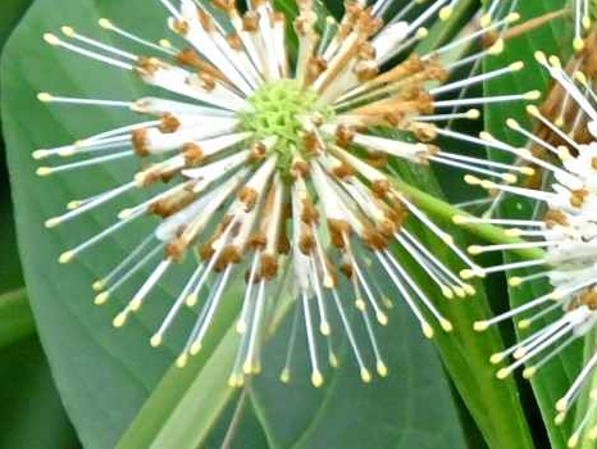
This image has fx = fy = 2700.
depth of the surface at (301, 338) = 0.222 m
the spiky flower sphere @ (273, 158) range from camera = 0.192 m
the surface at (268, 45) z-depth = 0.195 m
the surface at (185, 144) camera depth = 0.192 m
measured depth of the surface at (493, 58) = 0.218 m
